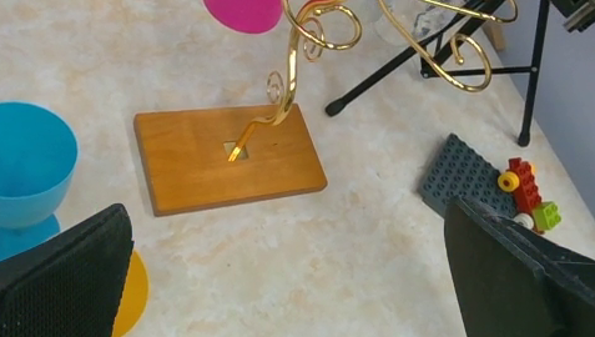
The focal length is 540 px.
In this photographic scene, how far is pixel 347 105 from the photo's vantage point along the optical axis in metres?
0.77

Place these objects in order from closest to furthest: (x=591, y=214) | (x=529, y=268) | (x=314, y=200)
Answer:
(x=529, y=268), (x=314, y=200), (x=591, y=214)

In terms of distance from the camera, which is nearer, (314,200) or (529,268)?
(529,268)

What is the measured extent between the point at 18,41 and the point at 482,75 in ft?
2.37

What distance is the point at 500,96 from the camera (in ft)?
3.04

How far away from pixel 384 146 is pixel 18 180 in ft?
1.56

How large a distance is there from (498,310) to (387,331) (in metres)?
0.54

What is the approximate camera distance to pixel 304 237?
2.102ft

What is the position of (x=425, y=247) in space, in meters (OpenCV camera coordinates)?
(0.166, 0.102, 0.706)

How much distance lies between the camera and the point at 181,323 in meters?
0.54

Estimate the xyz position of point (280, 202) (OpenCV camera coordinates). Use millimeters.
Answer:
(-21, 40, 649)

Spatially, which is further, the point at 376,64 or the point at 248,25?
the point at 376,64

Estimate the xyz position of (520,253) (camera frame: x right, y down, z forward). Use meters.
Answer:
(0.043, 0.016, 0.104)

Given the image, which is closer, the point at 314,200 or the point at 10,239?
the point at 10,239

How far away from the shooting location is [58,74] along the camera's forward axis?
61.1 centimetres

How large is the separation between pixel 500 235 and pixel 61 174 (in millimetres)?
382

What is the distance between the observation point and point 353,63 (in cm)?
81.8

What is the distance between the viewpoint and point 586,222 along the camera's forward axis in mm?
858

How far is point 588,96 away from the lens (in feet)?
3.00

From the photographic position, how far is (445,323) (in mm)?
664

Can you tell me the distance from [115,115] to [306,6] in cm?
27.7

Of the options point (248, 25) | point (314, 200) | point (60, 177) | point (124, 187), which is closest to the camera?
point (60, 177)

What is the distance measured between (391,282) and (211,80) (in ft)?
1.11
